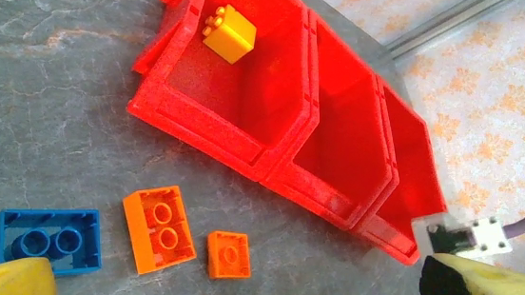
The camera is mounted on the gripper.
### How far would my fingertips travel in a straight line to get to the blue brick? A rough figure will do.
approximately 129 mm

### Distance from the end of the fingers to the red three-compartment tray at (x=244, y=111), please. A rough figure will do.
approximately 261 mm

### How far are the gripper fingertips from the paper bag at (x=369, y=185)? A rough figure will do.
can't see any paper bag

